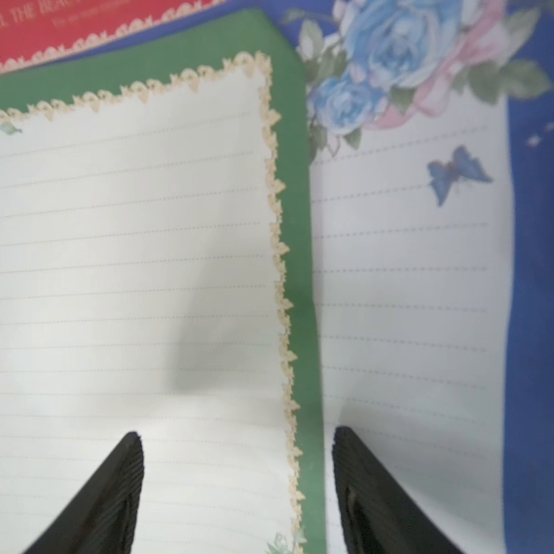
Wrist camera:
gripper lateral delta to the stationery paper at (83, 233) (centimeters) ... 5.0 left
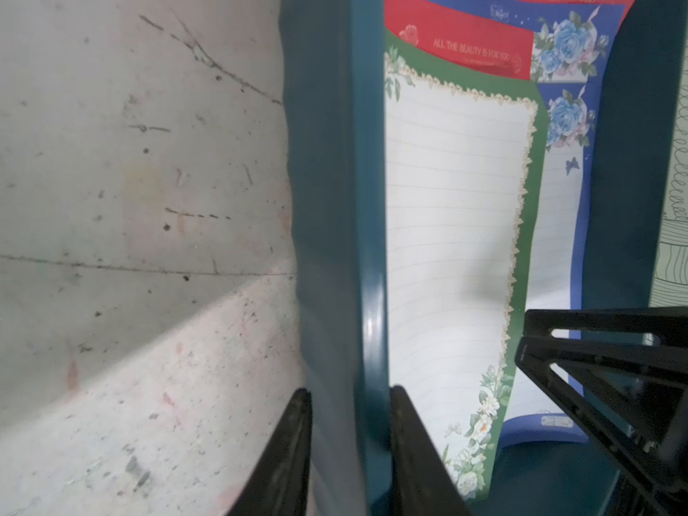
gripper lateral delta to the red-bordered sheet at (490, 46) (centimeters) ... 7.6 right
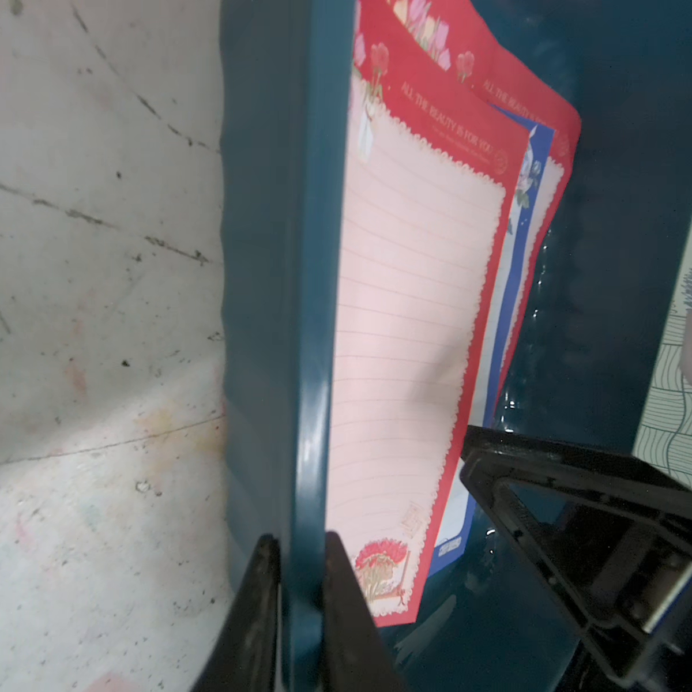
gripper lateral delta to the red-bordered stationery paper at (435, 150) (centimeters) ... 5.1 right
